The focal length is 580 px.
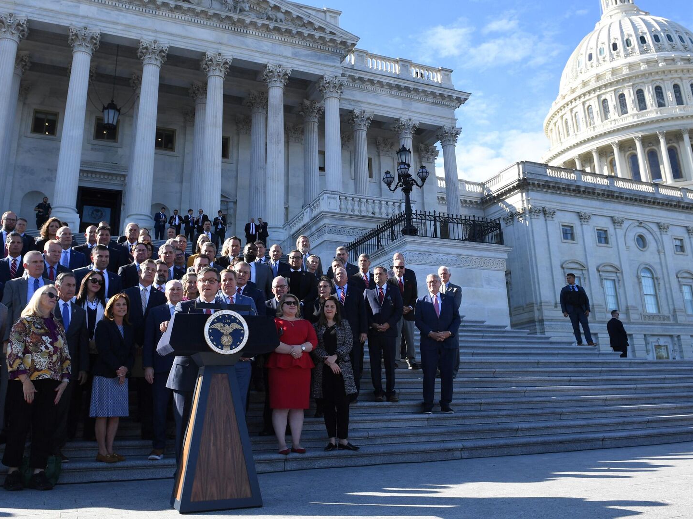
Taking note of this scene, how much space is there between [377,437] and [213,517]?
359cm

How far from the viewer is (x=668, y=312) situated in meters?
41.3

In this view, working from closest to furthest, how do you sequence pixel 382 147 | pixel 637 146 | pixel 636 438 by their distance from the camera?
pixel 636 438
pixel 382 147
pixel 637 146

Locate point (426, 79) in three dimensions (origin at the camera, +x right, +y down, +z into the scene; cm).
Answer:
(476, -1081, 3461)

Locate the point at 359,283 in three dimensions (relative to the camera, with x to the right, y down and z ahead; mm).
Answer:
(199, 373, 9048)

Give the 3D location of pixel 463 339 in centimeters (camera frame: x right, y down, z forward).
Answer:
(286, 196, 1413)

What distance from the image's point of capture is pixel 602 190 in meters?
41.3

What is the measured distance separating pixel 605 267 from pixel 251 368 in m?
37.9

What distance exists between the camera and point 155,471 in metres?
6.15

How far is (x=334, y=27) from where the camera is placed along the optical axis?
2872cm

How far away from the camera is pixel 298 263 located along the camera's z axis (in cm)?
993

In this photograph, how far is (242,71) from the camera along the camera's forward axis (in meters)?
29.3

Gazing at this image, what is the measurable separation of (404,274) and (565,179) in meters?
34.1

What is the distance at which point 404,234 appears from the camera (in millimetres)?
17070

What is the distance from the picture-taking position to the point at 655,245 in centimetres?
4291

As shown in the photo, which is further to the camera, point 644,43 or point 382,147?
point 644,43

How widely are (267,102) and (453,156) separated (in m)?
11.4

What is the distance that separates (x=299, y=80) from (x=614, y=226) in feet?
83.8

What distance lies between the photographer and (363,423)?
8063 mm

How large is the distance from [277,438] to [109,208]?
2538 centimetres

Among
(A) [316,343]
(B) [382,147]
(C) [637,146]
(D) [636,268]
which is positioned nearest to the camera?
(A) [316,343]

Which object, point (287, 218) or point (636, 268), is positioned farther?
point (636, 268)

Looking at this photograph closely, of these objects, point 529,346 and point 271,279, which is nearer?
point 271,279
